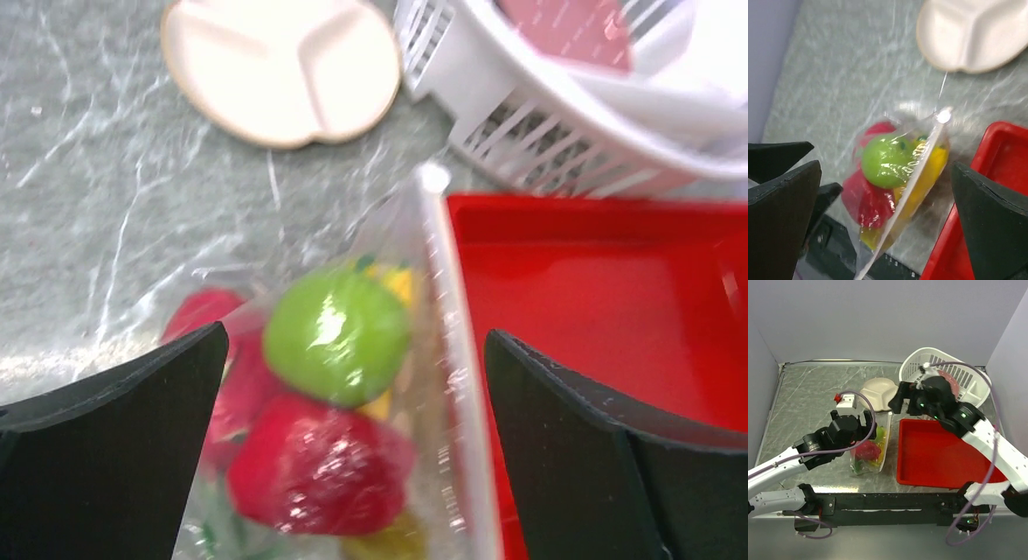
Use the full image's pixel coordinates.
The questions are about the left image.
how wide would u say the dragon fruit at x=308, y=466 is
A rough figure will do. Tell me briefly.
=> The width of the dragon fruit at x=308, y=466 is 6 centimetres.
Check the length of the dragon fruit at x=308, y=466. A rough figure will do. Answer in a sentence.
=> The true length of the dragon fruit at x=308, y=466, not its pixel size, is 9 centimetres.
What's the distance from my viewpoint to the zipper at x=450, y=352? A rough figure will do. Answer in a sentence.
=> By my estimate, the zipper at x=450, y=352 is 25 centimetres from the camera.
